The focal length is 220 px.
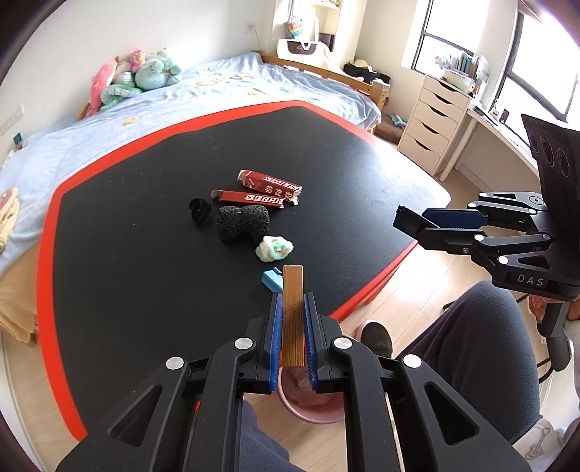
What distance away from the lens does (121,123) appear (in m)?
0.568

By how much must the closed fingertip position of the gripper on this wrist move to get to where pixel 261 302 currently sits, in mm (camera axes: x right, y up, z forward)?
(-30, -20, 76)

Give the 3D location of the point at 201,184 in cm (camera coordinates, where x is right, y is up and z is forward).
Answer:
(-13.2, 8.8, 29.5)

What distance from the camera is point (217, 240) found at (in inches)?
9.54

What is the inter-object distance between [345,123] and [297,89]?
0.583 metres

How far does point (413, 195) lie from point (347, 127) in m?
0.247

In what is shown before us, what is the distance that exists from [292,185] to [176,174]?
0.187 m

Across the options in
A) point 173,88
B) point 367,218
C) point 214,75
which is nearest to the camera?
point 367,218

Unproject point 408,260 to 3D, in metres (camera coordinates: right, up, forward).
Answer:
(0.485, -0.061, 0.850)

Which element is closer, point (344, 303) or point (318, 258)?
point (344, 303)

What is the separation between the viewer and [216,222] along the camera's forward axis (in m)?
0.258

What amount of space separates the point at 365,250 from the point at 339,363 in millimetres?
203

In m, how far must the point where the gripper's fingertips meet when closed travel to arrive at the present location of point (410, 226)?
0.106

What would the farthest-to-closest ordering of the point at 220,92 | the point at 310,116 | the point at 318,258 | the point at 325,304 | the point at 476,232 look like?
the point at 220,92 > the point at 310,116 > the point at 318,258 > the point at 325,304 > the point at 476,232

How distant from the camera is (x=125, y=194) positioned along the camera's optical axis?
0.271 metres

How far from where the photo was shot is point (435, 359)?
28.6 cm

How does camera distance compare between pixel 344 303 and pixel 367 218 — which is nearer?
pixel 344 303

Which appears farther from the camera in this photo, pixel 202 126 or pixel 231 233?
pixel 202 126

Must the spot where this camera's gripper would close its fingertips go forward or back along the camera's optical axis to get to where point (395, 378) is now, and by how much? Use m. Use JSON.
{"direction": "back", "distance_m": 0.068}

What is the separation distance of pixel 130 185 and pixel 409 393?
1.327 ft

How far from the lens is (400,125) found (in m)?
1.596

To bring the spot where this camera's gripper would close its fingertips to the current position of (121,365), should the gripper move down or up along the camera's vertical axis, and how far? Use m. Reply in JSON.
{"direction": "down", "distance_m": 0.080}

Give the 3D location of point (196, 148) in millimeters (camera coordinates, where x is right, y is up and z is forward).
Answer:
(-176, 177, 352)

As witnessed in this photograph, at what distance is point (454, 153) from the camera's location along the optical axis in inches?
44.36

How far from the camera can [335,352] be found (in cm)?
7.3

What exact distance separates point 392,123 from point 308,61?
89.5 centimetres

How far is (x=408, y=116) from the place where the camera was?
1652mm
